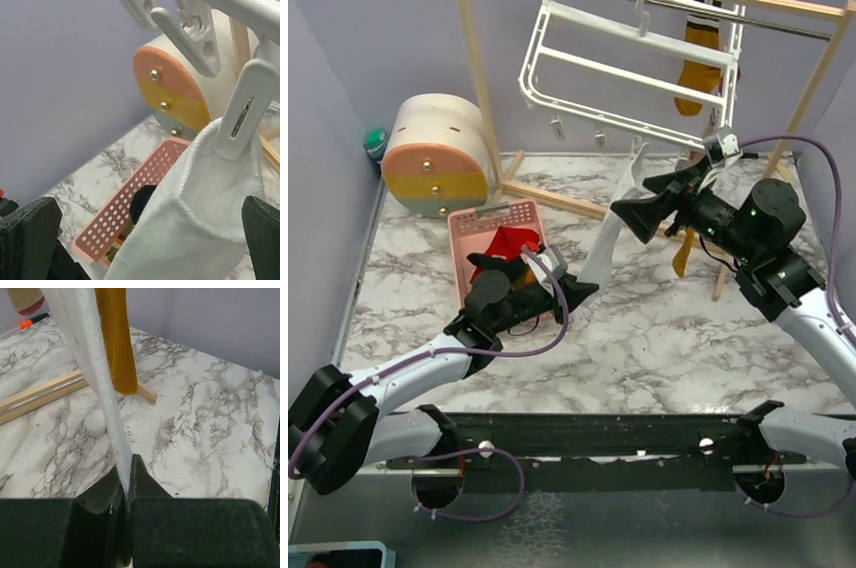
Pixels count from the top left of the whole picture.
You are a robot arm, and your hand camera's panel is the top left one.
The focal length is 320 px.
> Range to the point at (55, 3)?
About 707mm from the camera.
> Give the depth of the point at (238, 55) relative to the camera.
It's about 541mm away.
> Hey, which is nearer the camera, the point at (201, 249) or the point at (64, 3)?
The point at (201, 249) is closest.
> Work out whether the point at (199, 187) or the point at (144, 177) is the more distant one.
Farther: the point at (144, 177)
